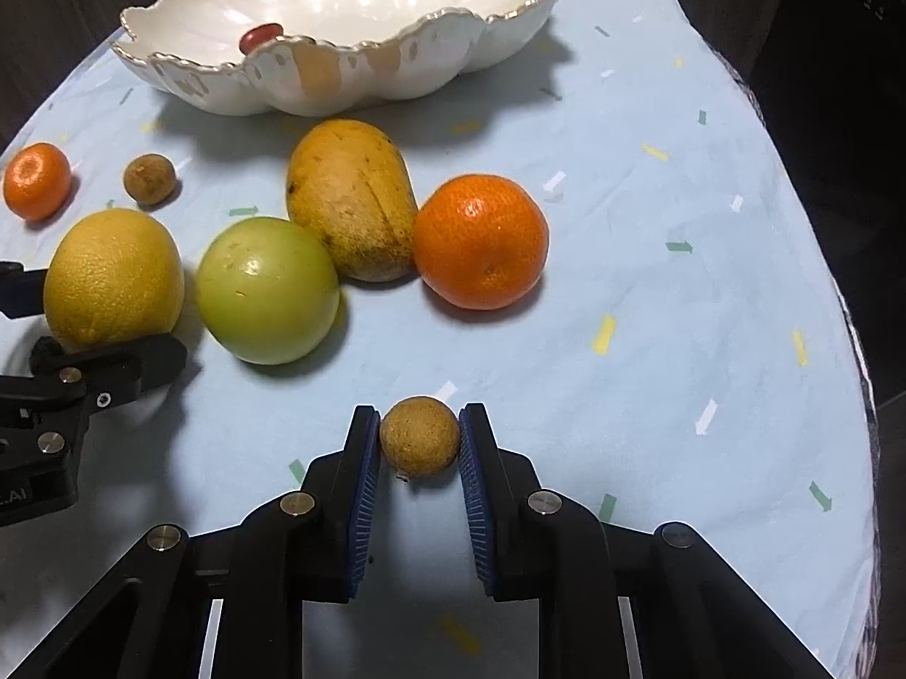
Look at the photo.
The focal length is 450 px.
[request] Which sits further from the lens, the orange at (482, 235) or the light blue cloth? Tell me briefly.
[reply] It would be the light blue cloth.
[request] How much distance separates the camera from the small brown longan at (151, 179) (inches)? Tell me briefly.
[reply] The camera is 7.2 inches from the small brown longan at (151, 179).
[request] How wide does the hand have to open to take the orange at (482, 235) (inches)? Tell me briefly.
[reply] Probably around 1.7 inches.
